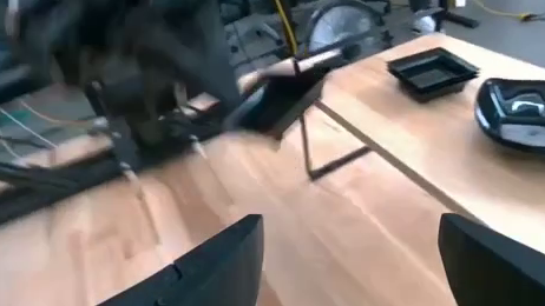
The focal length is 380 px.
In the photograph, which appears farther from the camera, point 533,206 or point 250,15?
point 250,15

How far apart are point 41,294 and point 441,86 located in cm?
48.2

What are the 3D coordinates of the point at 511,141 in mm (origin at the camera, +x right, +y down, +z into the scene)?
(161, -8, 239)

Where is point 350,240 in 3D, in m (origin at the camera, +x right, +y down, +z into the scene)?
(0.088, 0.098, 0.417)

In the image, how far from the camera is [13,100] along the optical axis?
0.907m

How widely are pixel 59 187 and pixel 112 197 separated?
0.080m

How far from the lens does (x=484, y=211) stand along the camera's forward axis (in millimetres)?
227

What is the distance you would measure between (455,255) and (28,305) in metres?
0.497

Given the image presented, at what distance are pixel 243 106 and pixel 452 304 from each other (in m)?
0.262

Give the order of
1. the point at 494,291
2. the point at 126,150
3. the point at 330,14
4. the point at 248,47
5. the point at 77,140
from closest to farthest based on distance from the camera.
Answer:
the point at 494,291 < the point at 126,150 < the point at 77,140 < the point at 330,14 < the point at 248,47

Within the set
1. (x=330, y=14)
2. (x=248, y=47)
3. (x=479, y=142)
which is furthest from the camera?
(x=248, y=47)

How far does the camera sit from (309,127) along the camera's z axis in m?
0.616

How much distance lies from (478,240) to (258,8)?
3.536 m

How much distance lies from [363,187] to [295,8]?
298.8 cm

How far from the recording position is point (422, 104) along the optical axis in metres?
0.337

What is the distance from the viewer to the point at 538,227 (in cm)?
20.8

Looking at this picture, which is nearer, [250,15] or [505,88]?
[505,88]

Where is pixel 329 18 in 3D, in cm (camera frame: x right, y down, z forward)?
(31.3, -72.7, 204.9)

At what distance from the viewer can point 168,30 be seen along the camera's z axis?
0.815 feet

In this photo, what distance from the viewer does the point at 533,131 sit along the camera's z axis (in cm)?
24.6

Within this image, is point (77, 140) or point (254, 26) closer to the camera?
point (77, 140)

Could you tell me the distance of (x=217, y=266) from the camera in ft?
0.241

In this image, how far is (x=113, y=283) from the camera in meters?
0.447
